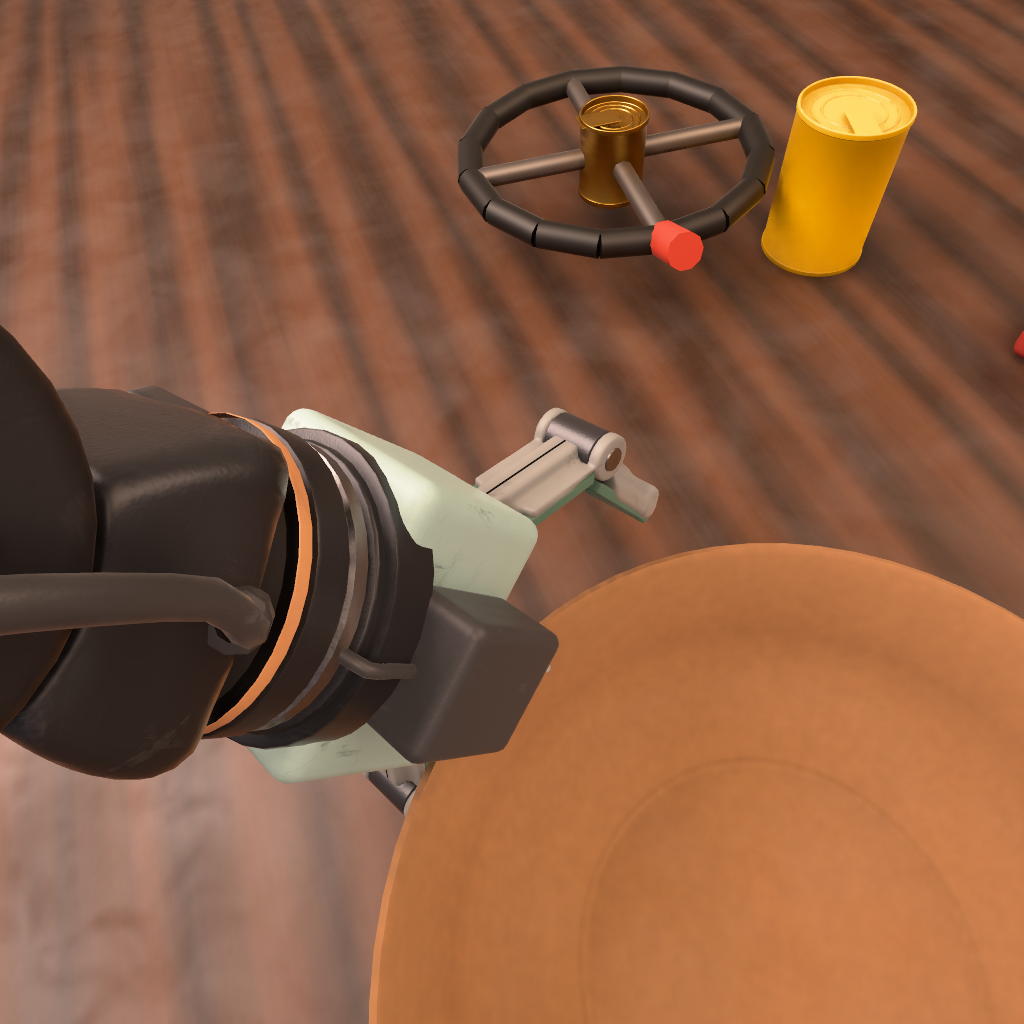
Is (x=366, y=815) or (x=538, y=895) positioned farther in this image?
(x=366, y=815)

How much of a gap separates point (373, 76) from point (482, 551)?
0.61 metres

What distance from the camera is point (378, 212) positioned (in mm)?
519

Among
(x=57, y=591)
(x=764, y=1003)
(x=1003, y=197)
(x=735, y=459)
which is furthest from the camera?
(x=1003, y=197)

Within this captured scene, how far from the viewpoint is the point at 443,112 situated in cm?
58.9

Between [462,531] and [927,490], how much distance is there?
0.30 meters

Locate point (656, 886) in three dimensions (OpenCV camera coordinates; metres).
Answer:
(0.051, 0.133, 0.261)

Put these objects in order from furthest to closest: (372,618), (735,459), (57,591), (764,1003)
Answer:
1. (735,459)
2. (764,1003)
3. (372,618)
4. (57,591)

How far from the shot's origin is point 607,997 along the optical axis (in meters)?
0.24

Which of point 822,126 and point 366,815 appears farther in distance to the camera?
point 822,126

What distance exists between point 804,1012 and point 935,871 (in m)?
0.07

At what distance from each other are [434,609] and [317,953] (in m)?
0.19

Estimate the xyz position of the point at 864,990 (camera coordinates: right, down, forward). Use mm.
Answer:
(118, 160, 245)

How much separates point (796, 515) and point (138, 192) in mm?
520

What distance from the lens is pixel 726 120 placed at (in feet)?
1.51

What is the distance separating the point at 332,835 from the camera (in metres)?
0.29

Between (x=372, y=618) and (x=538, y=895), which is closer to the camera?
(x=372, y=618)

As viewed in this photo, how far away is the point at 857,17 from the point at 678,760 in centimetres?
67.6

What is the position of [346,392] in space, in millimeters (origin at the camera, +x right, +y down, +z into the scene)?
(-96, -69, 424)

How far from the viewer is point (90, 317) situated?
0.47m

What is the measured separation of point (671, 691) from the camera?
0.28m

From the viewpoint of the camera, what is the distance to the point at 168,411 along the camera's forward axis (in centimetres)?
12.6

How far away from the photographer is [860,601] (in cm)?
26.6
